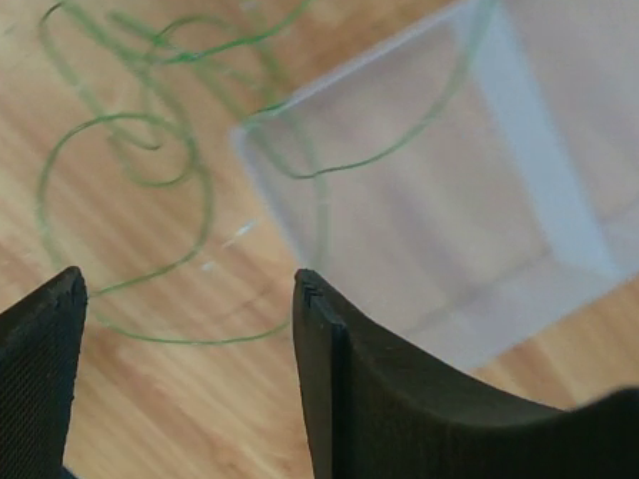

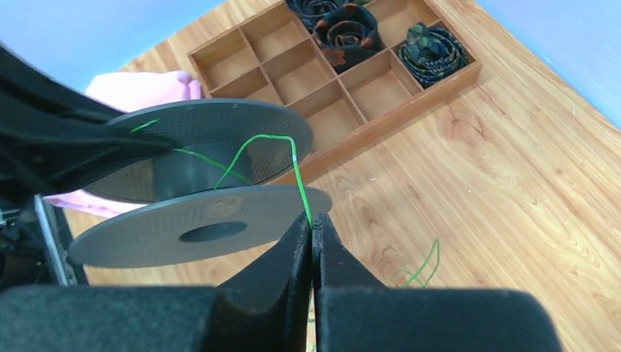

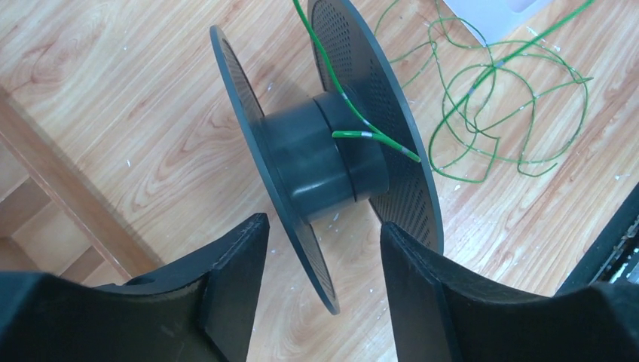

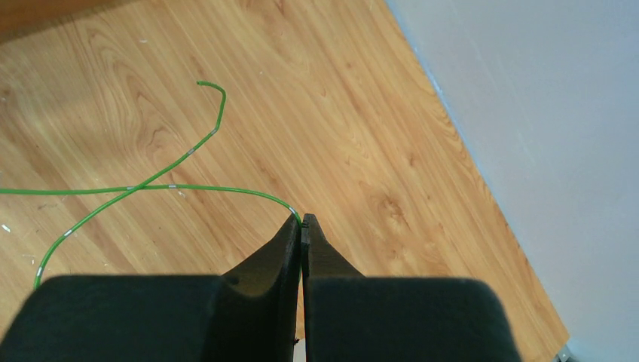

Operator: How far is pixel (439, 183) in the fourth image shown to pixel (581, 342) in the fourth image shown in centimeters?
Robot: 35.8 centimeters
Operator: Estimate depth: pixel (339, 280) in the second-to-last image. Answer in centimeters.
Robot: 31.7 centimeters
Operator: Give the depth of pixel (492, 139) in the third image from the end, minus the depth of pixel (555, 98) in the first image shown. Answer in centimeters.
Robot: 11.4 centimeters
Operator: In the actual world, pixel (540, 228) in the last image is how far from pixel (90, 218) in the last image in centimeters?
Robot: 55.0 centimeters
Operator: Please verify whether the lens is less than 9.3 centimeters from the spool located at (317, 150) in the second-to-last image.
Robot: no
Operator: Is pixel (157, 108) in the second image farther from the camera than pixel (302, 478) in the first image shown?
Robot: no
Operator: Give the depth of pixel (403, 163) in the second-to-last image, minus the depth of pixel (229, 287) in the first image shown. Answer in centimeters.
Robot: -20.1 centimeters
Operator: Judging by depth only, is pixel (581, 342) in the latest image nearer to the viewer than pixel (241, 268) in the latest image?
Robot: no
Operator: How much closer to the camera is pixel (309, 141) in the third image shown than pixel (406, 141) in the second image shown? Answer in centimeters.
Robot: 33.8 centimeters
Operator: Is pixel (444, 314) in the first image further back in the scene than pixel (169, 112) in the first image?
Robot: yes
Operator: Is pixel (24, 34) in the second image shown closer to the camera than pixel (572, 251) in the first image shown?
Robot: no
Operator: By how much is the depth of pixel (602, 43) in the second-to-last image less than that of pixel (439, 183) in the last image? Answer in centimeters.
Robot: 10.4 centimeters
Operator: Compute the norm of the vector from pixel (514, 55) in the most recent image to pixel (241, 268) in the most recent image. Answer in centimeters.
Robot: 37.9 centimeters
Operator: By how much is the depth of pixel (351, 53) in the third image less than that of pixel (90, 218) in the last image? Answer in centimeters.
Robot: 15.2 centimeters
